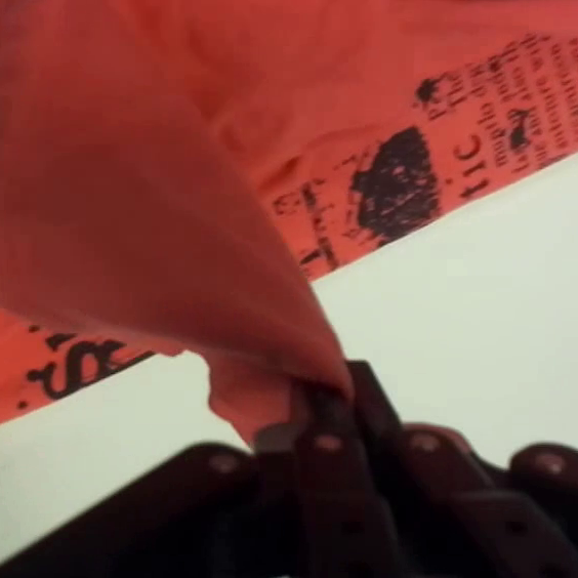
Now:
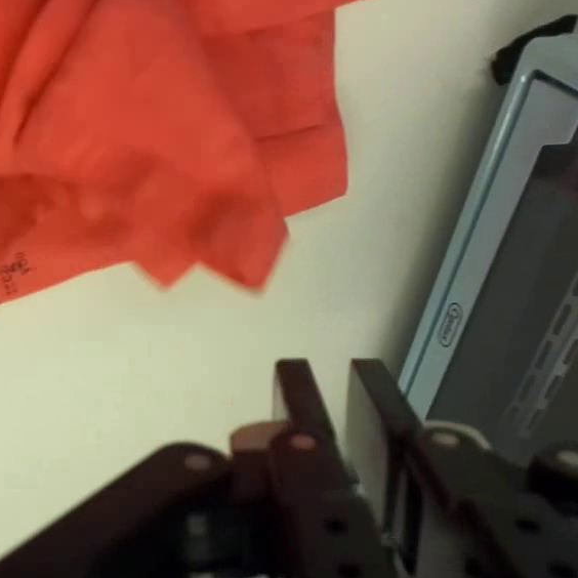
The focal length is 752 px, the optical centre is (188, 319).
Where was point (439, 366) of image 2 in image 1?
out of view
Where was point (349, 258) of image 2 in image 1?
out of view
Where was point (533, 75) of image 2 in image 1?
out of view
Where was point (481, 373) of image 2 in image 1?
out of view
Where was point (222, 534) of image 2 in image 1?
on the gripper
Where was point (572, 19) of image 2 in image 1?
out of view
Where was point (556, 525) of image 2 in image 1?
on the gripper
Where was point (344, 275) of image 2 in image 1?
out of view
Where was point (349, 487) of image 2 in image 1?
on the gripper
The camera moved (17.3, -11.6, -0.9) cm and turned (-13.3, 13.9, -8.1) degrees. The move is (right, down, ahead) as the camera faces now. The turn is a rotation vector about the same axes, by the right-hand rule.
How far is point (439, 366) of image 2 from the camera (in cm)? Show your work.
In image 1: out of view, so can't triangulate
Depth ≈ 39.7 cm
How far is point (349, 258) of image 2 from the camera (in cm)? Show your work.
In image 1: out of view, so can't triangulate
Depth ≈ 39.6 cm
